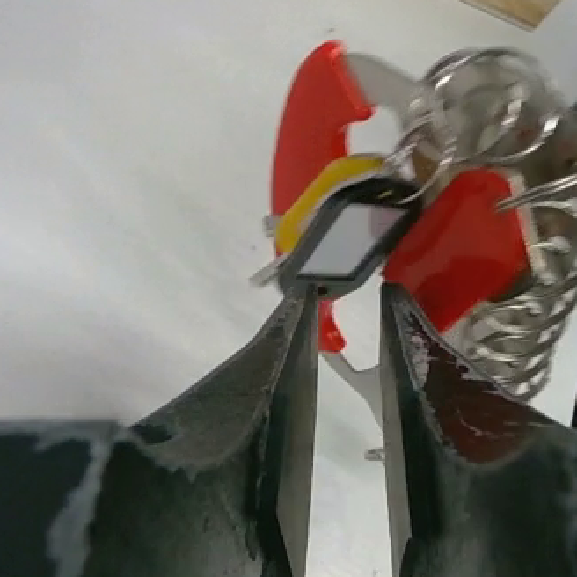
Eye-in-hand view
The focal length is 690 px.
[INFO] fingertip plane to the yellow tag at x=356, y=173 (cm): 0.8
